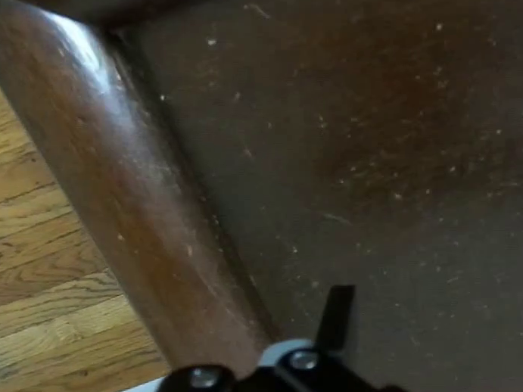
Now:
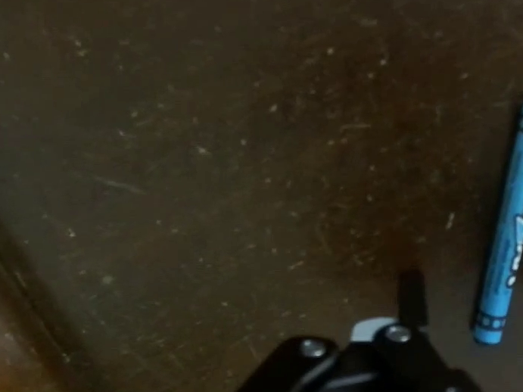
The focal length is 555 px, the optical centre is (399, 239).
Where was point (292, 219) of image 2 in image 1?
[454, 247]
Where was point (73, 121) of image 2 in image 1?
[309, 172]
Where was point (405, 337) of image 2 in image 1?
on the gripper
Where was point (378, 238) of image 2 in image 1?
[514, 263]
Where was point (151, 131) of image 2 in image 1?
[363, 181]
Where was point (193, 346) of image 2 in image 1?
[369, 334]
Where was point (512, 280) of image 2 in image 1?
out of view
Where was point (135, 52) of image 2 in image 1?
[361, 127]
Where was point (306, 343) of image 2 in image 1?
on the gripper
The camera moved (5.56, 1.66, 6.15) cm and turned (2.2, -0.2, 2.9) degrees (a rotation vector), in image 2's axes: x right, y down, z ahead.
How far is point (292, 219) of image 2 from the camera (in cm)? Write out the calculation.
Same point in image 1: (454, 247)
Lens distortion: small
With the camera's turn undone = (454, 247) rotated by (-2.2, 0.2, -2.9) degrees = (457, 265)
Parallax in x = 457 - 292 = 165 px
Pixels from centre = 457 - 399 = 58 px
Depth = (focal length * move right - pixels from centre * move ahead) / parallax = (555 * 5.56 - 58 * 6.15) / 165 = (3085.8 - 356.7) / 165 = 2729.1 / 165 = 16.5 cm
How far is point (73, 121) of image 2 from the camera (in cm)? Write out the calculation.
Same point in image 1: (309, 172)
Lens distortion: small
With the camera's turn undone = (309, 172) rotated by (-2.2, 0.2, -2.9) degrees = (309, 198)
Parallax in x = 309 - 73 = 236 px
Pixels from centre = 309 - 399 = -90 px
Depth = (focal length * move right - pixels from centre * move ahead) / parallax = (555 * 5.56 - (-90) * 6.15) / 236 = (3085.8 - (-553.5)) / 236 = 3639.3 / 236 = 15.4 cm
